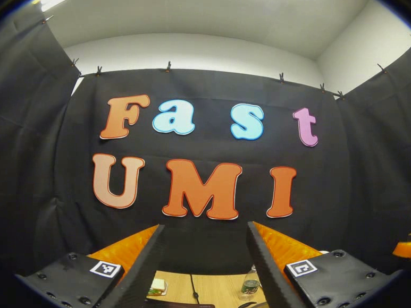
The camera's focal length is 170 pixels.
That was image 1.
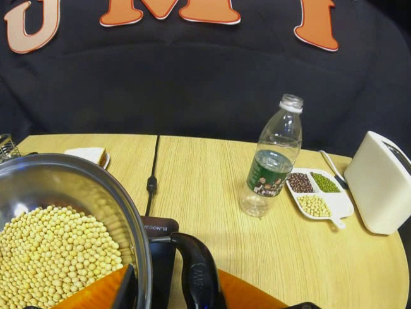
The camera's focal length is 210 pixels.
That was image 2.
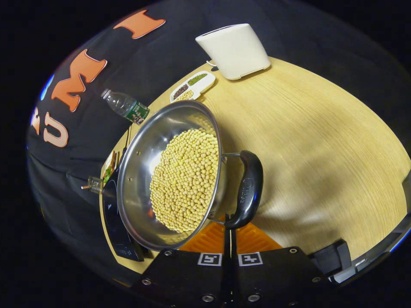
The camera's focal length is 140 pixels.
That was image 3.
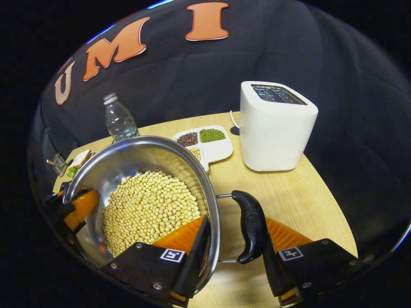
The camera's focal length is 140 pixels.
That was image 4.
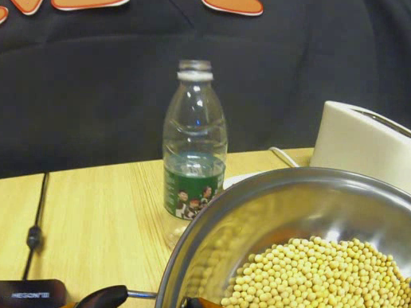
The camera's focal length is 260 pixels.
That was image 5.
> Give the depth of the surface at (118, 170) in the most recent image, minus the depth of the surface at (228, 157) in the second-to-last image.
6.1 inches
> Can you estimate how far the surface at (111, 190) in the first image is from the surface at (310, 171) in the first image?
about 40.0 inches
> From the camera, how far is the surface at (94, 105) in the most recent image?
about 18.6 inches
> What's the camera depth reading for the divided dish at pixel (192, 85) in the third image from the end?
about 14.6 inches
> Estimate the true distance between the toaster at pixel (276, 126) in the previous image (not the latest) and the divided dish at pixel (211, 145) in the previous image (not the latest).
about 7.2 inches
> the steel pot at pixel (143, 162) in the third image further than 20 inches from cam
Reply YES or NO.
NO
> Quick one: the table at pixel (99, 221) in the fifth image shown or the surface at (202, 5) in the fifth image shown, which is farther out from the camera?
the surface at (202, 5) in the fifth image shown
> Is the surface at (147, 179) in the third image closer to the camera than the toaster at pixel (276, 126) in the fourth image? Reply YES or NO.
NO
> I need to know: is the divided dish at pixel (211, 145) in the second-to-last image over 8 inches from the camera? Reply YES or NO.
YES
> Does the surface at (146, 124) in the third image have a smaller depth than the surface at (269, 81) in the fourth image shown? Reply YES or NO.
YES
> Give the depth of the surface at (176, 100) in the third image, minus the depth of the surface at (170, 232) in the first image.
-13.9 inches
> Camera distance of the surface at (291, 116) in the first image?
about 33.3 inches
